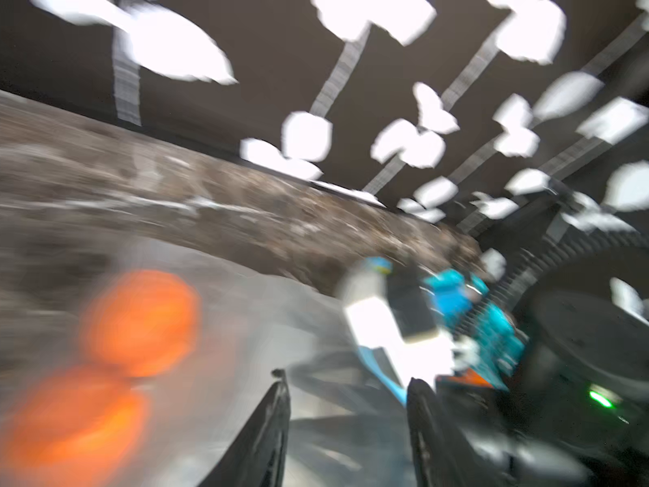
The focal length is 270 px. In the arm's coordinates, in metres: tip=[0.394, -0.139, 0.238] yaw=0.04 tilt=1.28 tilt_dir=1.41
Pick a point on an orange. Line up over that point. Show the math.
Orange: pixel (68, 437)
Where the gripper would land: (196, 460)
Gap right in the image ≈ -0.091 m
Gap up in the image ≈ 0.008 m
Image right, in the arm's axes = (cos(yaw), sin(yaw)) = (cos(0.04), sin(0.04)) = (0.999, 0.040)
Image up, in the arm's axes = (-sin(yaw), cos(yaw)) = (-0.040, 0.999)
Move = gap right × image right + gap up × image up = -0.091 × (0.999, 0.040) + 0.008 × (-0.040, 0.999) = (-0.091, 0.004) m
New position = tip + move = (0.394, -0.139) + (-0.091, 0.004) = (0.303, -0.135) m
Distance to move = √((-0.091)² + 0.004²) = 0.091 m
Lined up before moving (within 0.02 m)? 0.091 ≥ 0.02, so no
